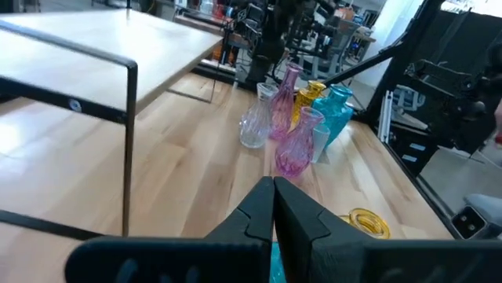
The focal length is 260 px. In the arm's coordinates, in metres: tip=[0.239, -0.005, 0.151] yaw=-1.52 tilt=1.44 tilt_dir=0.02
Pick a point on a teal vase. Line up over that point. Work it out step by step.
Teal vase: at (332, 106)
Where the gripper would land: below the picture
Error right in the picture ≈ 0.167 m
Error up in the picture ≈ 0.391 m
Picture right, in the arm's axes = (cos(yaw), sin(yaw)) = (cos(-1.52), sin(-1.52)) = (0.051, -0.999)
Picture up, in the arm's axes = (-sin(yaw), cos(yaw)) = (0.999, 0.051)
Move = error right · picture right + error up · picture up = 0.167 · (0.051, -0.999) + 0.391 · (0.999, 0.051) = (0.399, -0.147) m
New position = tip + move = (0.239, -0.005) + (0.399, -0.147) = (0.638, -0.152) m
Length of the move = √(0.399² + (-0.147)²) = 0.425 m
Already lined up (within 0.02 m)? 0.425 ≥ 0.02, so no
